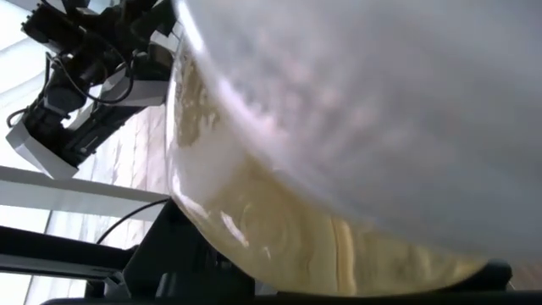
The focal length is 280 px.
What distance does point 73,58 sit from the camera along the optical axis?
534 mm

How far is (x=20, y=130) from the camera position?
1.941 ft

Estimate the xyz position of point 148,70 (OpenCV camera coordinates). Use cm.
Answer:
(-25.9, -17.1, 58.5)

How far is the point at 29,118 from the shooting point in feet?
1.941

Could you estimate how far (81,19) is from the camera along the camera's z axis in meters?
0.522

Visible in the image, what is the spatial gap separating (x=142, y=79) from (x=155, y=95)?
0.041 m

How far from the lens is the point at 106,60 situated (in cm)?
55.5

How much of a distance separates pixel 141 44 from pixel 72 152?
12.13 inches

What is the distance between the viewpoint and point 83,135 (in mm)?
639

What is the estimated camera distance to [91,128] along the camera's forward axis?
2.086ft

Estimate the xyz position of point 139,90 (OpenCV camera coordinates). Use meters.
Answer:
(-0.279, -0.131, 0.587)

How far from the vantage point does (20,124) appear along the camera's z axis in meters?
0.591

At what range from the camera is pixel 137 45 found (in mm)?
555

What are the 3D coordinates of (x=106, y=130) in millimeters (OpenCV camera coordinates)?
(-386, -49, 648)

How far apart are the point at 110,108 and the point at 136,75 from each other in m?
0.109
